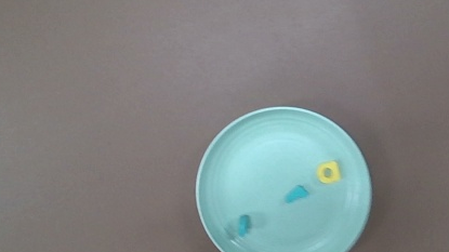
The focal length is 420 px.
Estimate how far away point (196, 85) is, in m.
0.49
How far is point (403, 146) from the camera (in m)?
0.49
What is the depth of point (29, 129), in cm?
50.8
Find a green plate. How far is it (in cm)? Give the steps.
Position in the image: (274, 211)
Opposite edges: (201, 219), (365, 165)
Size in pixels = √((365 - 201)² + (219 - 165)²) = 173 px
Physical size ≈ 19.7 cm
Distance = focal length × physical size / size in pixels = 420 × 19.7 / 173 = 47.8 cm
